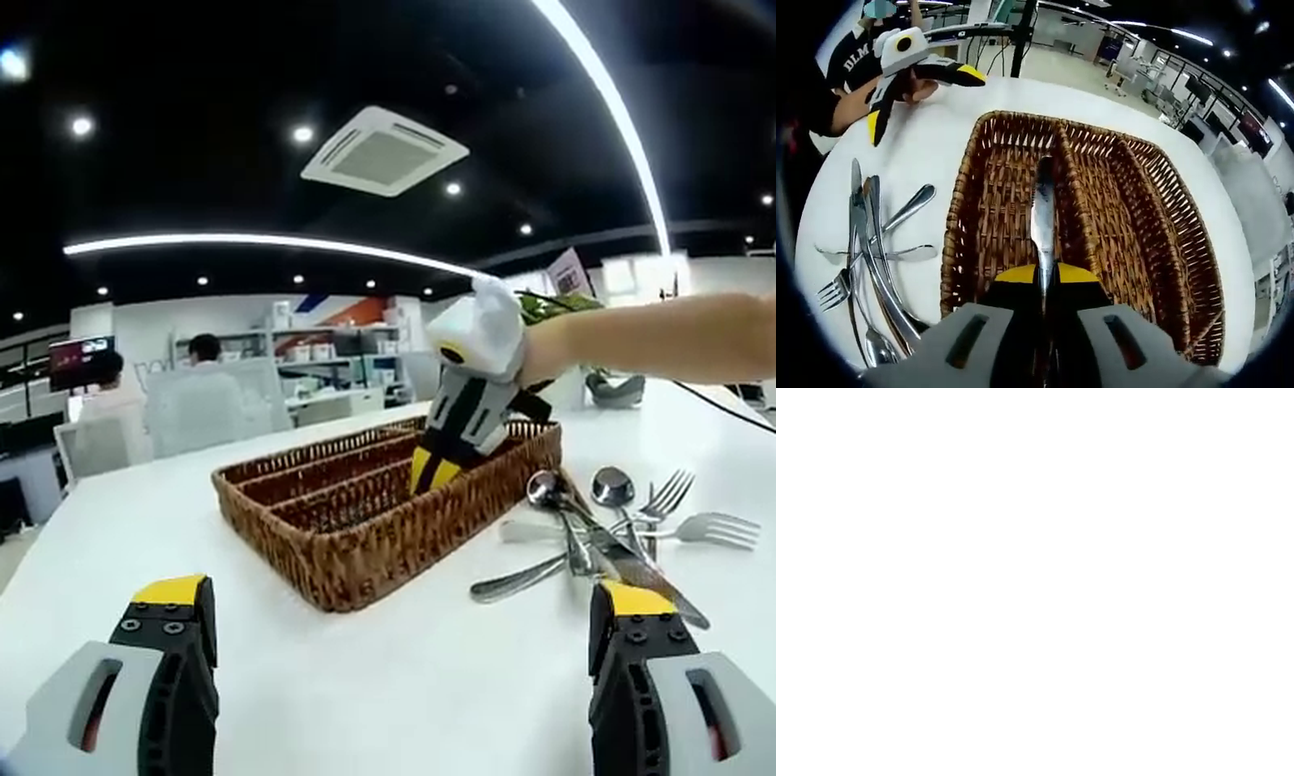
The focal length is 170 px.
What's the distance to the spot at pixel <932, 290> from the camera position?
The z-distance from the camera to the spot at pixel <932, 290> is 9.8 centimeters.
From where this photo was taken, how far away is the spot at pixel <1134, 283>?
In camera coordinates, the spot at pixel <1134, 283> has a depth of 15.3 centimeters.
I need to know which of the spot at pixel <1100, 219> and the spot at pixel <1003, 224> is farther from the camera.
From the camera's viewpoint, the farther of the spot at pixel <1100, 219> and the spot at pixel <1003, 224> is the spot at pixel <1100, 219>.
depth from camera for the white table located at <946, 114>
Seen from the camera, the white table located at <946, 114> lies at a depth of 20.4 centimeters.
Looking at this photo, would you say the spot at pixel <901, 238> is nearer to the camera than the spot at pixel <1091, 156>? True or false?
true
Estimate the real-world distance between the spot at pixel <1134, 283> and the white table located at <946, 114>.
The real-world distance between the spot at pixel <1134, 283> and the white table located at <946, 114> is approximately 33.1 centimeters.
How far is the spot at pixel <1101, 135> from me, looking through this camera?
The spot at pixel <1101, 135> has a depth from the camera of 22.9 centimeters.
